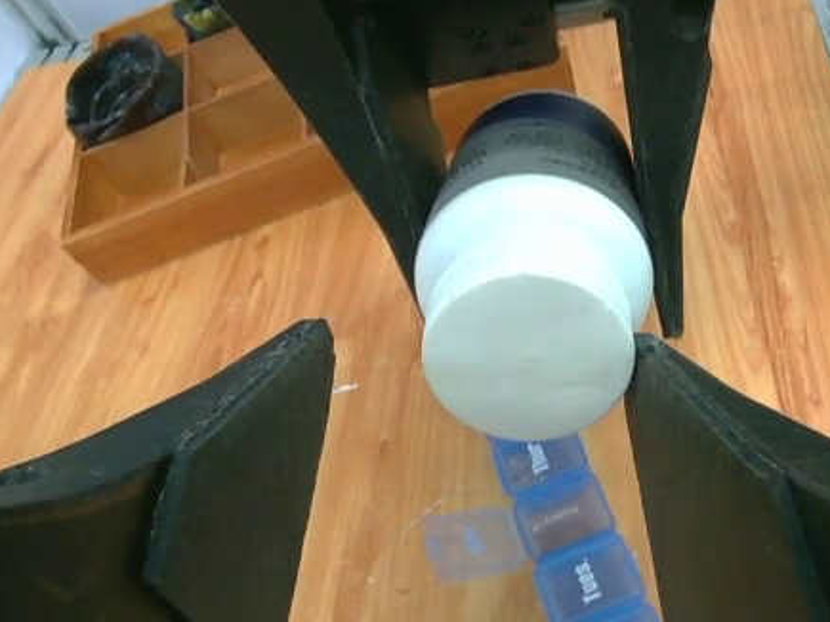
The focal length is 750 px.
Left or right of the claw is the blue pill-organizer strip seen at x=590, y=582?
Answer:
right
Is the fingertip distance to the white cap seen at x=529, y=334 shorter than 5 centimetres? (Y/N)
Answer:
Y
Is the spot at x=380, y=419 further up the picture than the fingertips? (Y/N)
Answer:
N
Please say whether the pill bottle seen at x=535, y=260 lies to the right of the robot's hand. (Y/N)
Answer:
Y
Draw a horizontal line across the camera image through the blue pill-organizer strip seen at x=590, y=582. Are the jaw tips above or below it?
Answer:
above
